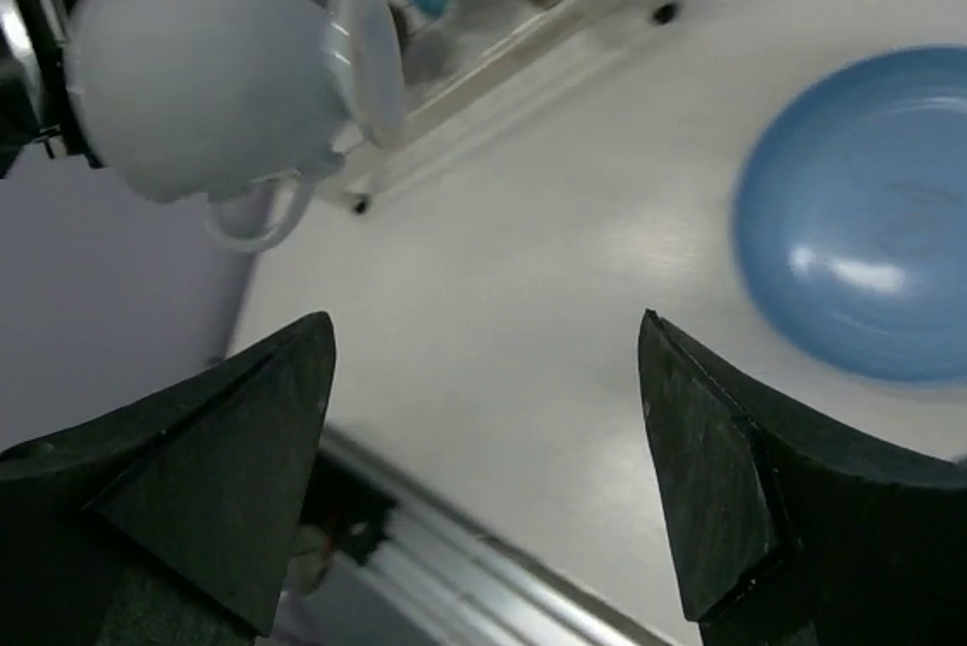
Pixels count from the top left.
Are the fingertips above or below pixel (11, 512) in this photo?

Above.

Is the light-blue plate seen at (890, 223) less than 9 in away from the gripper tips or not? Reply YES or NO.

NO.

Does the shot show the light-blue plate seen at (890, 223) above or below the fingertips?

Above.

